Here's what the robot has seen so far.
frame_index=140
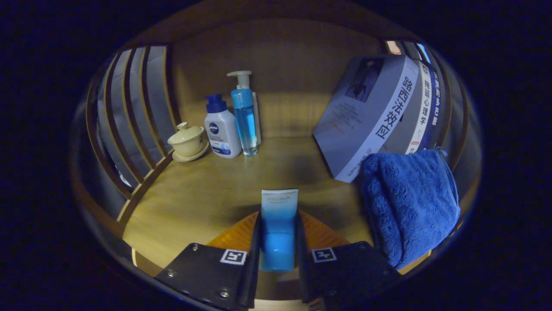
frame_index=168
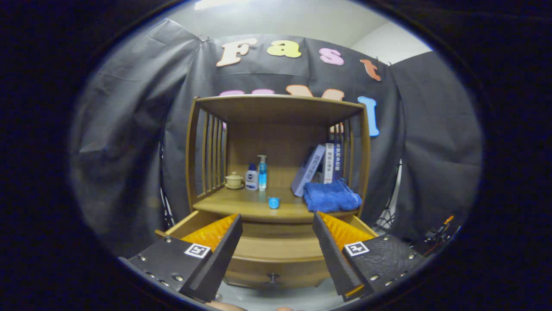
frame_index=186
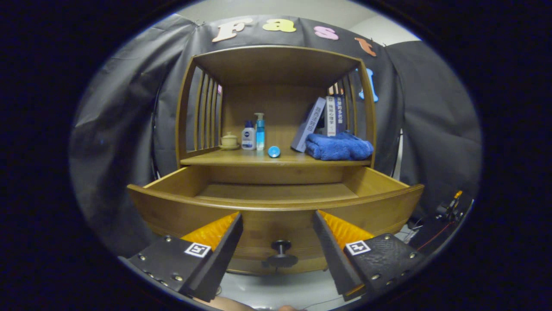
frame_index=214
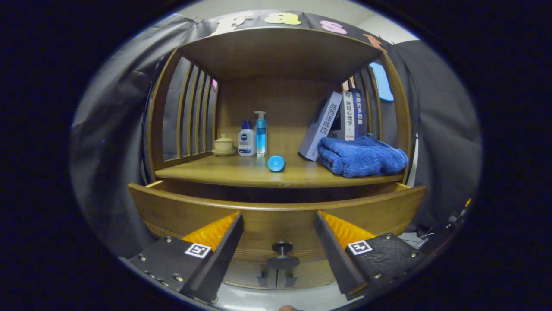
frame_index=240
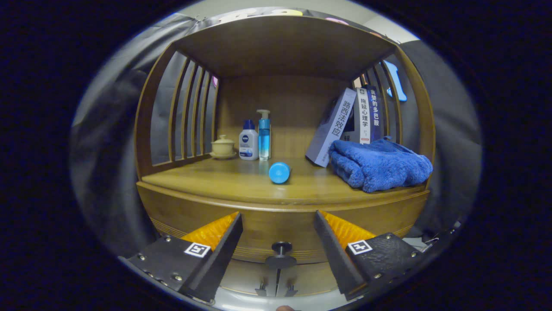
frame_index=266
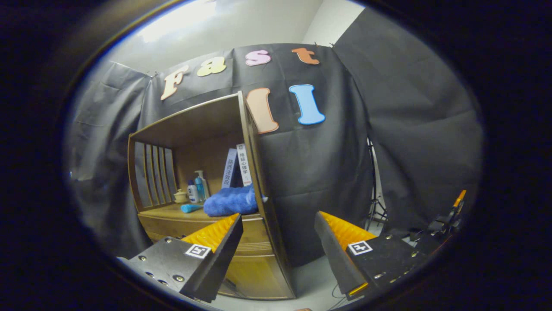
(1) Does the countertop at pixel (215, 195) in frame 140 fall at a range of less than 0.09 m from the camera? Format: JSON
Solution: {"value": false}
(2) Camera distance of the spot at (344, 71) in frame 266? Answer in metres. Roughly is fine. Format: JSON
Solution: {"value_m": 0.79}
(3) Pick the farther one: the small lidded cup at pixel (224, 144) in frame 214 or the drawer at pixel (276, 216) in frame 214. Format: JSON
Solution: {"value": "small lidded cup"}
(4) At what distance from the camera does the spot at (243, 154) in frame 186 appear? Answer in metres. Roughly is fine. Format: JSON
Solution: {"value_m": 0.46}
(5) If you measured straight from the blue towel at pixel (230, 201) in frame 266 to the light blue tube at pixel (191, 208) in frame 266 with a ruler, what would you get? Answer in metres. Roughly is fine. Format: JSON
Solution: {"value_m": 0.22}
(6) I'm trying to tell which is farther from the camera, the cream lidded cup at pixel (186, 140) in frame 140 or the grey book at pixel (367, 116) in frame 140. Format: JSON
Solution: {"value": "cream lidded cup"}
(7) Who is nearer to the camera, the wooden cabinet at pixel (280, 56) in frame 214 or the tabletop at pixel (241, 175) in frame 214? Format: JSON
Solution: {"value": "tabletop"}
